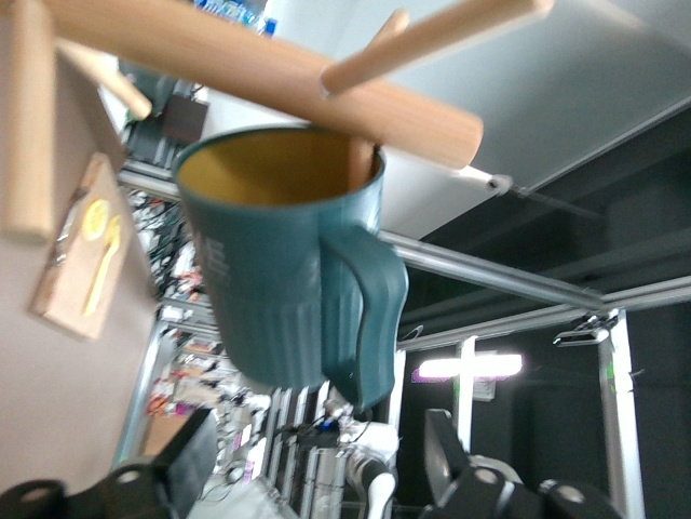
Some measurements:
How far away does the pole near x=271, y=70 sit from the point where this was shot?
approx. 5.9 inches

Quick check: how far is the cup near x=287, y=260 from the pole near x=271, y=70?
approx. 2.7 inches

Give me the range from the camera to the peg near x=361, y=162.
approx. 6.7 inches

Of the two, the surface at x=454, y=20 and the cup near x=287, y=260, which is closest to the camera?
the surface at x=454, y=20

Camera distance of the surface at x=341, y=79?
approx. 5.6 inches

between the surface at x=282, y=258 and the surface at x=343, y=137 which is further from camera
the surface at x=343, y=137

